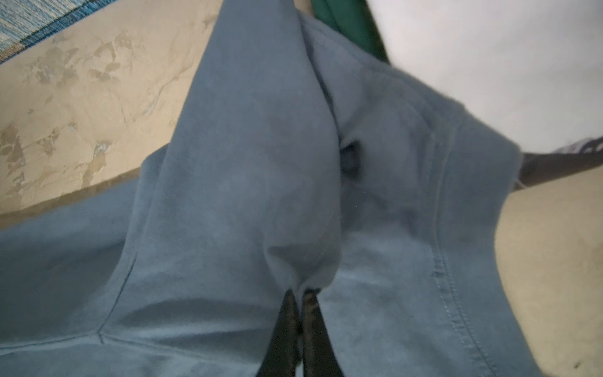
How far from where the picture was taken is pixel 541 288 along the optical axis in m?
0.125

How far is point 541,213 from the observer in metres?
0.128

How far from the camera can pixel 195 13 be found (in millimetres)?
197

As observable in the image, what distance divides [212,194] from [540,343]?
0.220m

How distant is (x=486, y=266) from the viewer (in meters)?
0.130

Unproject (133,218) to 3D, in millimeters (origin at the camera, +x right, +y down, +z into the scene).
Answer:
(-134, 25, 172)

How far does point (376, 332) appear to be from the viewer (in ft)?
0.449

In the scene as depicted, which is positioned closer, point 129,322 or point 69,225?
point 129,322

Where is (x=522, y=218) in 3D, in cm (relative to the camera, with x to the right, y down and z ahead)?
(13.7, 1.9, 13.0)

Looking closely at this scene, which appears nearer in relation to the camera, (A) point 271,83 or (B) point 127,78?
(A) point 271,83

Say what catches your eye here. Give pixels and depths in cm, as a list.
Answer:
- grey t-shirt (244, 163): 14.9 cm
- white t-shirt (489, 65): 9.9 cm

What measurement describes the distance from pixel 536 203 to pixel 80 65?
41.2cm

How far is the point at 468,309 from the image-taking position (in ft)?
0.421

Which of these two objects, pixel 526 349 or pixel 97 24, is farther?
pixel 97 24

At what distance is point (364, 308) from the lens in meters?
0.141

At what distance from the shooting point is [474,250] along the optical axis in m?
0.131

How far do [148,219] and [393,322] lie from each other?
185 mm
